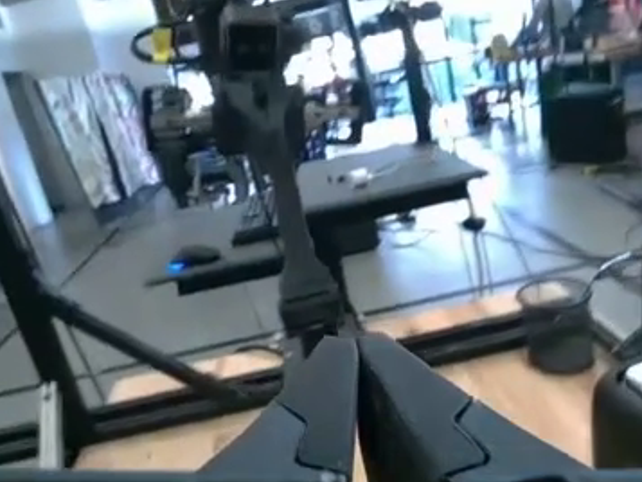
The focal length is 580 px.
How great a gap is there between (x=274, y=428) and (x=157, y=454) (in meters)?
0.759

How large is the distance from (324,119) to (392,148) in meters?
1.213

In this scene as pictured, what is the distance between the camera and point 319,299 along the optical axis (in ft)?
2.519

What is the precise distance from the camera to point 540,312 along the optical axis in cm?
77.6

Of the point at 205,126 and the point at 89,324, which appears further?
the point at 89,324

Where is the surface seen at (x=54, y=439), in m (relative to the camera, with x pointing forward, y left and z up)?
(0.734, 0.344, -0.256)

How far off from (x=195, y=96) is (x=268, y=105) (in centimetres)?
6.4

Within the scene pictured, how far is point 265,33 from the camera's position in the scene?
0.472m

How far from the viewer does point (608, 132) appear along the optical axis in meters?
4.678

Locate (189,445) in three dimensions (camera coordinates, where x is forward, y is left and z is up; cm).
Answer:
(75.7, 17.3, -26.9)

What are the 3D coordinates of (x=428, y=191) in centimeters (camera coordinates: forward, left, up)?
(126.9, -23.2, 10.7)

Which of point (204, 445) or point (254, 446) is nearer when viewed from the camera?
point (254, 446)

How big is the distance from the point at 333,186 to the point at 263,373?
624mm

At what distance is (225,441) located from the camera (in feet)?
2.462

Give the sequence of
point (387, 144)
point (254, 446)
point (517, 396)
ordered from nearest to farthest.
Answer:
1. point (254, 446)
2. point (517, 396)
3. point (387, 144)

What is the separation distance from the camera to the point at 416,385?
8.0 centimetres

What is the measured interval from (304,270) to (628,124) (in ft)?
15.835

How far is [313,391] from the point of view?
7.8 centimetres

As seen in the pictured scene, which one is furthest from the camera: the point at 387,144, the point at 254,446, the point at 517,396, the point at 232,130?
the point at 387,144

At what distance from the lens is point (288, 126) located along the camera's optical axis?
0.458 metres

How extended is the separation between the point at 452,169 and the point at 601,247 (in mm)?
2269

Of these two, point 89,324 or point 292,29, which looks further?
point 89,324

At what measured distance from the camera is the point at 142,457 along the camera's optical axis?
75.1cm
